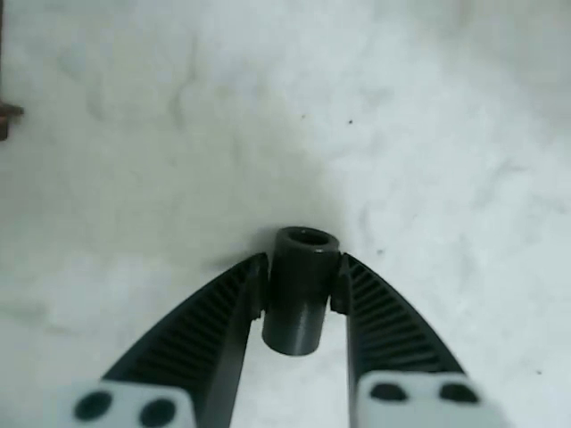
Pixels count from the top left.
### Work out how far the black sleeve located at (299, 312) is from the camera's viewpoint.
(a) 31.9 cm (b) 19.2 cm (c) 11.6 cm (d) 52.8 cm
c

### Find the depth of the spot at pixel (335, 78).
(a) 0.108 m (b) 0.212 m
a

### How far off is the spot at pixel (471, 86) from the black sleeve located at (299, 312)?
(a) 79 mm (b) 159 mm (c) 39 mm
a

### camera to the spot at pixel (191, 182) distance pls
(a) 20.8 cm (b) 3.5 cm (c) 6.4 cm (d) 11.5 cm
d

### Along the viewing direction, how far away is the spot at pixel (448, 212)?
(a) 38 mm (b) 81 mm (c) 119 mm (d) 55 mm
c

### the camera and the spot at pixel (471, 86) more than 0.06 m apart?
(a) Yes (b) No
a

